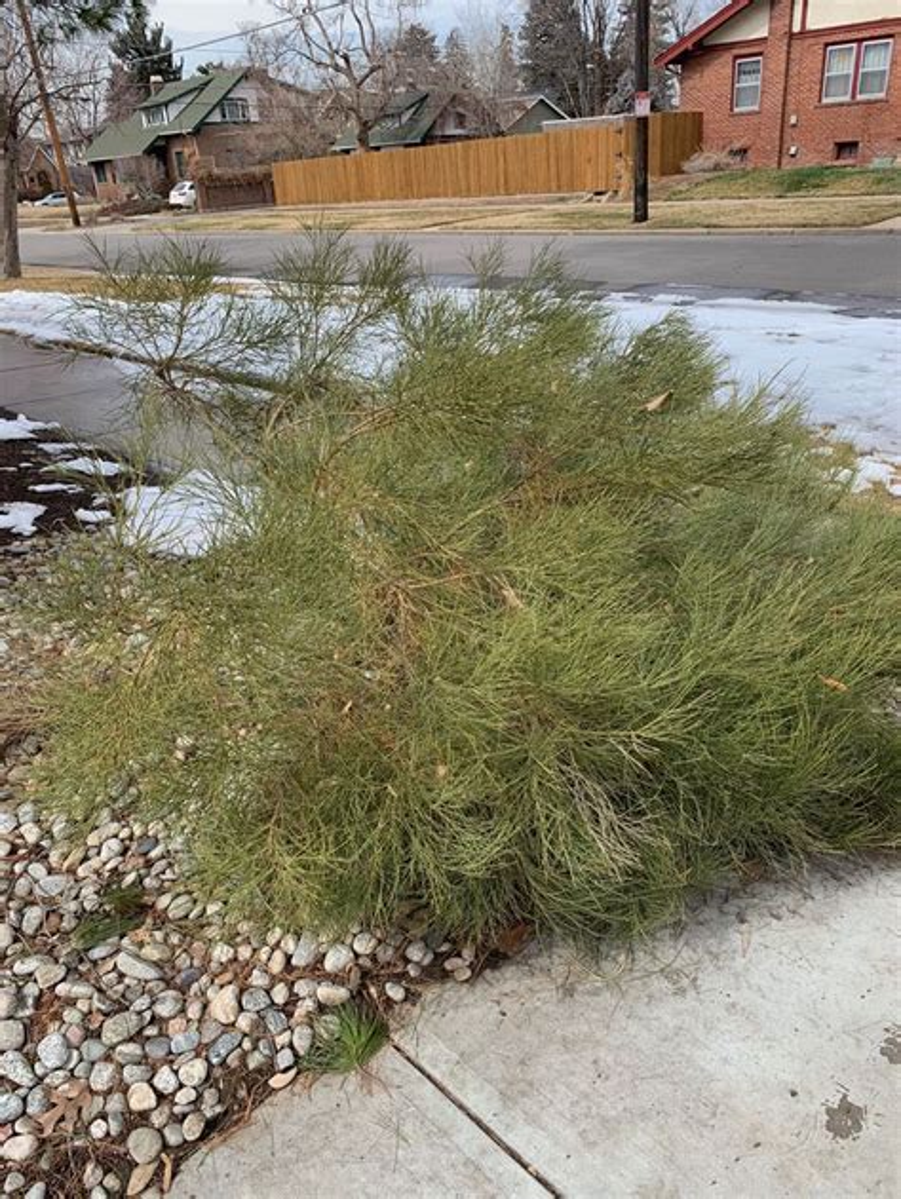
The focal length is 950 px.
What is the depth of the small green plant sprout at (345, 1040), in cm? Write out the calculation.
Endpoints: (313, 1035), (388, 1035)
Actual size ≈ 15.6 cm
Apparent size = 388 − 313 = 75 px
Distance from the camera = focal length × actual size ÷ apparent size = 950 × 15.6 ÷ 75 = 197.6 cm
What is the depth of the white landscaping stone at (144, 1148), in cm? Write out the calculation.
Endpoints: (144, 1126), (144, 1164)
Actual size ≈ 7.3 cm
Apparent size = 1164 − 1126 = 38 px
Distance from the camera = focal length × actual size ÷ apparent size = 950 × 7.3 ÷ 38 = 182.5 cm
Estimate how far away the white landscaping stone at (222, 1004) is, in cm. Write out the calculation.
Endpoints: (226, 985), (226, 1025)
Actual size ≈ 8.8 cm
Apparent size = 1025 − 985 = 40 px
Distance from the camera = focal length × actual size ÷ apparent size = 950 × 8.8 ÷ 40 = 209.0 cm
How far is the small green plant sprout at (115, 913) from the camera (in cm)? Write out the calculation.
Endpoints: (73, 944), (144, 890)
Actual size ≈ 21.9 cm
Apparent size = √((144 − 73)² + (944 − 890)²) = 89 px
Distance from the camera = focal length × actual size ÷ apparent size = 950 × 21.9 ÷ 89 = 233.8 cm
